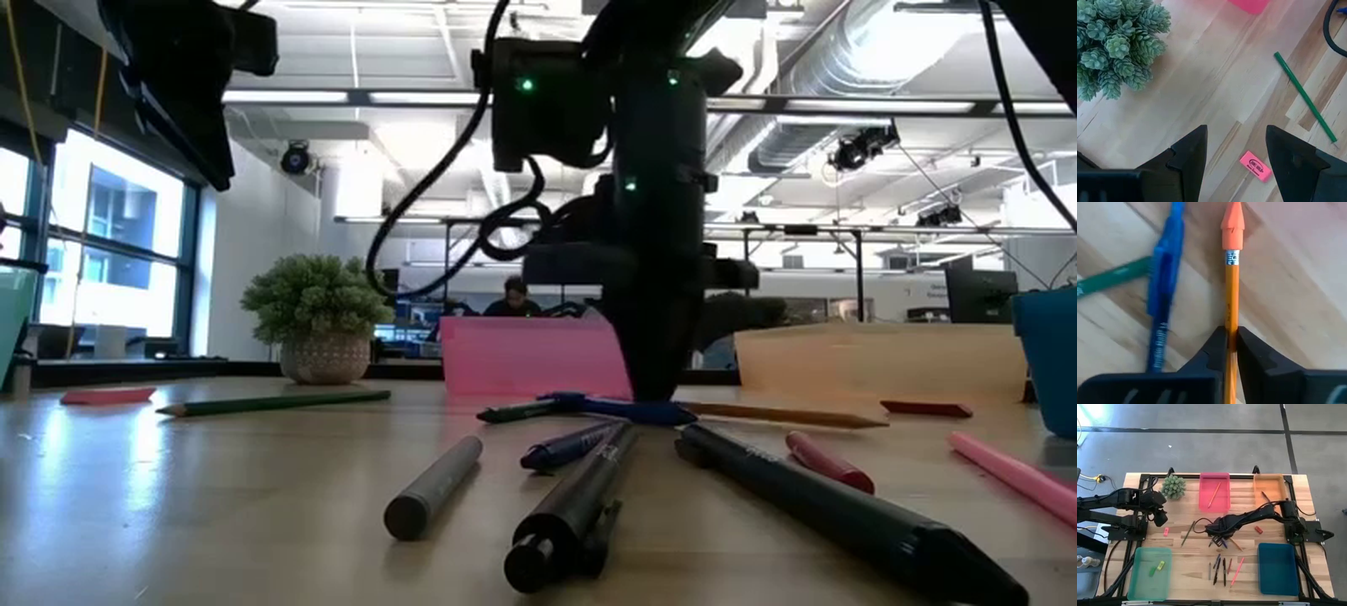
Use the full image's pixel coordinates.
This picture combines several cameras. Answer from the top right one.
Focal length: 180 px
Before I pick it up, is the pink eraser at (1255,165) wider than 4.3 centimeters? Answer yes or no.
No.
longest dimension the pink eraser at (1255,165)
5.2 centimeters end to end.
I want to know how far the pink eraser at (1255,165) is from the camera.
I'd say 26.6 centimeters.
